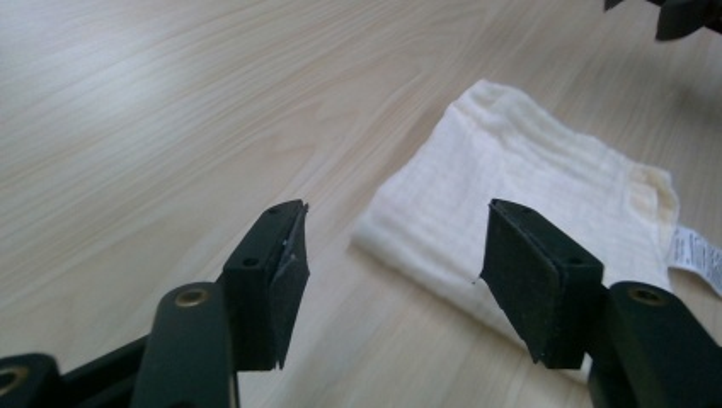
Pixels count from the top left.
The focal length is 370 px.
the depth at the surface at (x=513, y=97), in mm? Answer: 266 millimeters.
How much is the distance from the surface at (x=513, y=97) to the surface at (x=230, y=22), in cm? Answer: 21.4 centimeters.
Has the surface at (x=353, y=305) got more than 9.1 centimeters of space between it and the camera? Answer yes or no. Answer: Yes.
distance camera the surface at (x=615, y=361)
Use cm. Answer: 6.4 centimeters.
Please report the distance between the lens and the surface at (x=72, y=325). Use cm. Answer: 14.8 centimeters.
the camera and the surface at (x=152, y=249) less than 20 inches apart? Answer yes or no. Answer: Yes.
